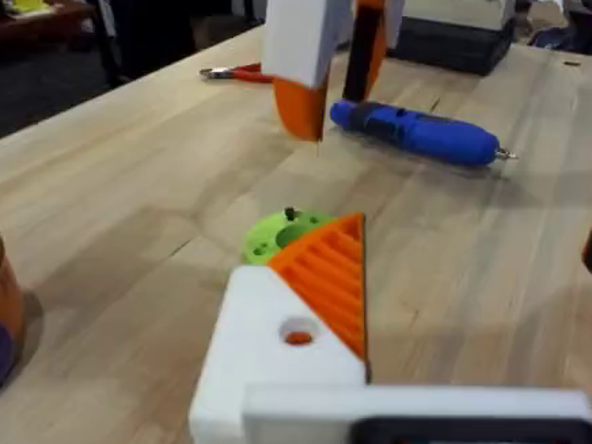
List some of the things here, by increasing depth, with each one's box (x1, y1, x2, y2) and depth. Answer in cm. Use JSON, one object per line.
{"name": "green plastic disc", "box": [243, 208, 334, 265], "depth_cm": 41.8}
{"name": "blue electric screwdriver", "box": [330, 99, 517, 166], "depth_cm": 53.0}
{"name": "red-handled pliers", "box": [200, 62, 273, 83], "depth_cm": 74.2}

